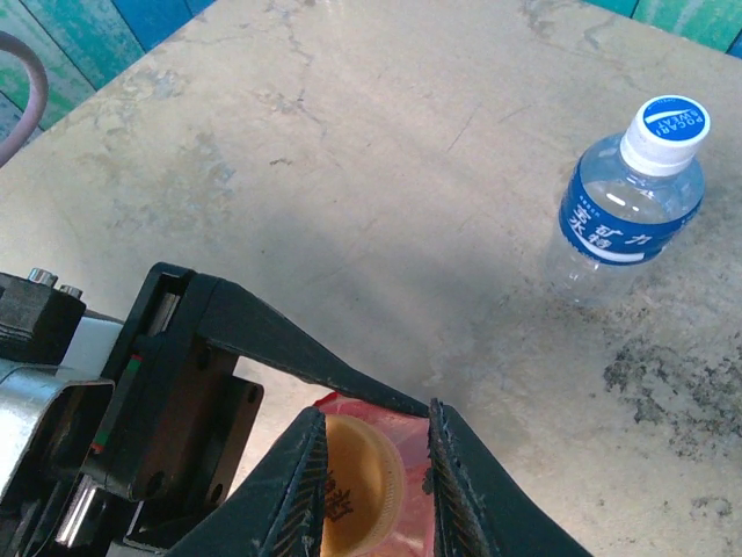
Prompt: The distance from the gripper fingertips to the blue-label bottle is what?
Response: 194 millimeters.

